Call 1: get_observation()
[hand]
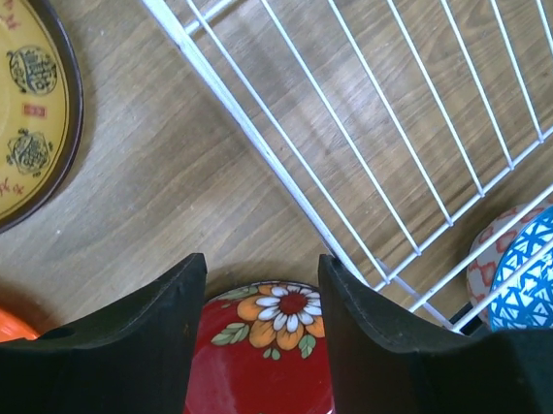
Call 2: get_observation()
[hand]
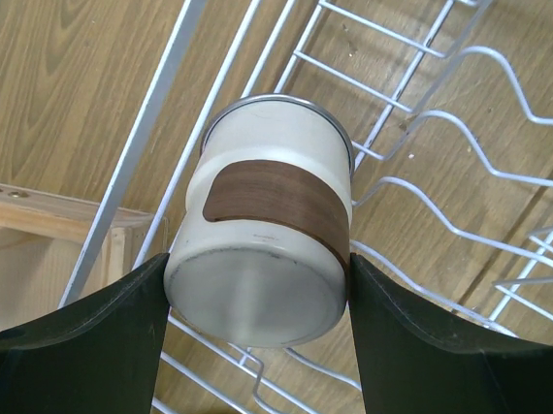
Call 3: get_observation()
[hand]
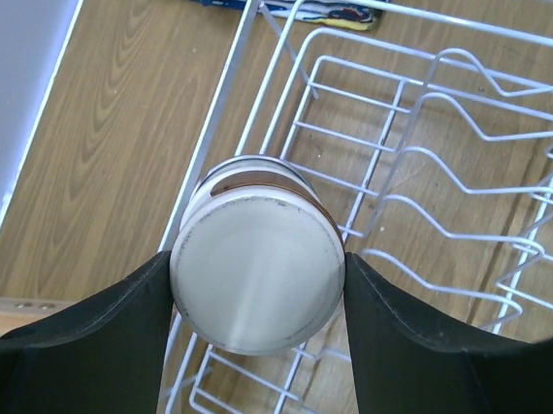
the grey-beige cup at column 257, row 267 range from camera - 13.2cm.
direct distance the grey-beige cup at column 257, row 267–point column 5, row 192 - 33.2cm.
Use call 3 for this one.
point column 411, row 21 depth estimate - 28.2cm.
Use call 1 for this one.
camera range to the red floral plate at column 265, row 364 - 26.5cm.
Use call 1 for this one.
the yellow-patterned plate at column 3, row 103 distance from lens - 18.5cm.
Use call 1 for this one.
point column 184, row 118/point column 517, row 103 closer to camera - Point column 184, row 118.
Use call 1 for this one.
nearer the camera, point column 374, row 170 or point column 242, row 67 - Point column 242, row 67.
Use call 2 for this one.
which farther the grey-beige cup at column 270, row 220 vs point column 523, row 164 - Point column 523, row 164.
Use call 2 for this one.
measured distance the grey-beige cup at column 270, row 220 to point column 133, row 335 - 5.1cm.
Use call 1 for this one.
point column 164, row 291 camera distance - 10.3cm.
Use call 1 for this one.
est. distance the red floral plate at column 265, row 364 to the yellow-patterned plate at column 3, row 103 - 22.0cm.
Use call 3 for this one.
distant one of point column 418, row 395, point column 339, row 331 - Point column 339, row 331.
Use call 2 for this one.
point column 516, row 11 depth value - 21.0cm.
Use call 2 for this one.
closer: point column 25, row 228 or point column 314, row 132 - Point column 314, row 132.
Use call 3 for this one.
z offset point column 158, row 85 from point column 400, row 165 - 4.9cm.
